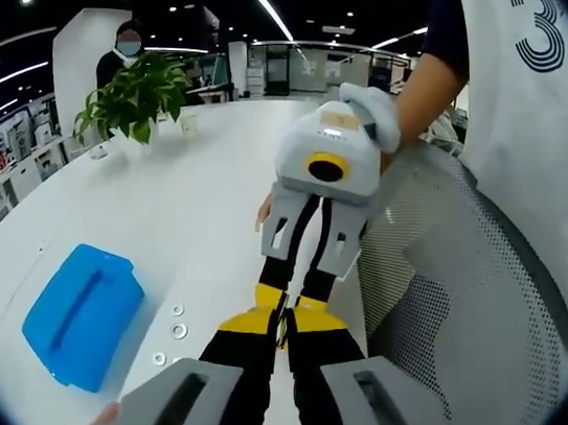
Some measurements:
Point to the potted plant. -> 135,98
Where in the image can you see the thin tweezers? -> This photo doesn't show any thin tweezers.
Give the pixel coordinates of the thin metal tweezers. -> I can't see the thin metal tweezers here.
